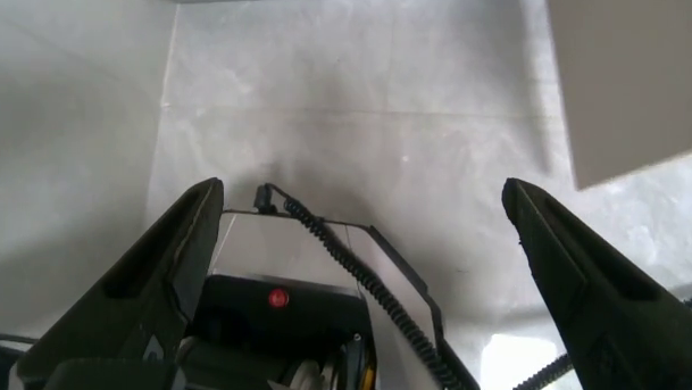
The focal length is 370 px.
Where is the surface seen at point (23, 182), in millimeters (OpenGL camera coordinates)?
(-563, 22, -632)

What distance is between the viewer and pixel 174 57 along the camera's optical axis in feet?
3.024

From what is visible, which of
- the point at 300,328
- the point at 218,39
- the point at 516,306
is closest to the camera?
the point at 300,328

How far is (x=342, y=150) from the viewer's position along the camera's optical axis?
2.635 ft

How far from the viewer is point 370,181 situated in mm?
782

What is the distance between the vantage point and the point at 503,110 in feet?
2.425

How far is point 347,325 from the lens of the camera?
1.694 feet

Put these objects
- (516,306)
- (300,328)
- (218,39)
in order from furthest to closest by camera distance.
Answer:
(218,39) > (516,306) > (300,328)

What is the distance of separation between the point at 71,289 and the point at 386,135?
0.725 m

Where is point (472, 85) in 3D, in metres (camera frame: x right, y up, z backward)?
(0.254, 0.221, -0.758)

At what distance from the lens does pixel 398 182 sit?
76.9cm

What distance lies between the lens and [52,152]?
67.4 cm

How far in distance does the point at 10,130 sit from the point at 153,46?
38.2cm

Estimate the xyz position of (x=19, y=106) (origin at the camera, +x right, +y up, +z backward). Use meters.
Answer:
(-0.554, 0.151, -0.616)

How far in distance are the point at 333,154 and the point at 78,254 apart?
56.8 cm

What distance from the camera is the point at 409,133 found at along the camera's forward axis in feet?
2.543

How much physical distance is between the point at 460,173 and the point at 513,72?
0.741 feet

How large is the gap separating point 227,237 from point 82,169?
0.405m

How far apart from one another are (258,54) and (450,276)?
2.148 ft

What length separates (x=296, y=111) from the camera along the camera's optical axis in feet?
2.747

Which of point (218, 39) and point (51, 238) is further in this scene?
point (218, 39)

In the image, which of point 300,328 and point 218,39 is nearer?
point 300,328

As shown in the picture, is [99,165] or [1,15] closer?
[1,15]
